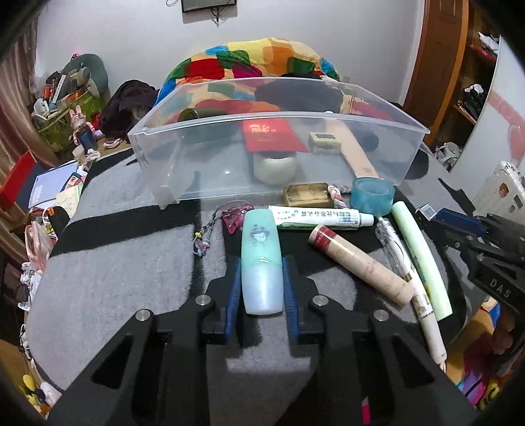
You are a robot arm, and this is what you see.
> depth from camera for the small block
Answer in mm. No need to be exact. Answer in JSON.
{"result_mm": 141}
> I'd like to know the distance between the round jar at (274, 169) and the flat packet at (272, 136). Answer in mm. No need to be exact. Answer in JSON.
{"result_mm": 30}
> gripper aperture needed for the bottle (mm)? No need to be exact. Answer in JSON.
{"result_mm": 24}
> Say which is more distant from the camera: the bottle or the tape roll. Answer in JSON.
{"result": "tape roll"}
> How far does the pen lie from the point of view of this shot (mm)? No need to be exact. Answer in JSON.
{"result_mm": 97}
